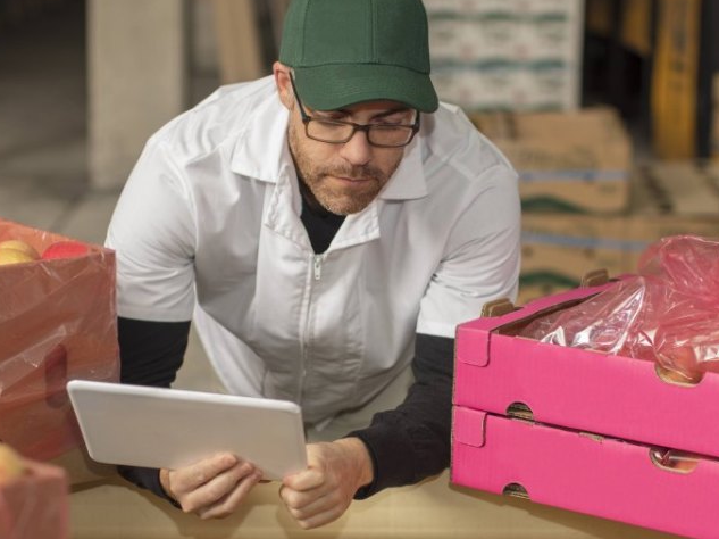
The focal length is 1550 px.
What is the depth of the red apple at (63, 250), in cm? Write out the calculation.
Edges: (42, 251), (91, 247)
Physical span ≈ 7.4 cm
Apparent span = √((91 - 42)² + (251 - 247)²) = 49 px
Depth = focal length × physical span / apparent span = 1550 × 7.4 / 49 = 234.1 cm
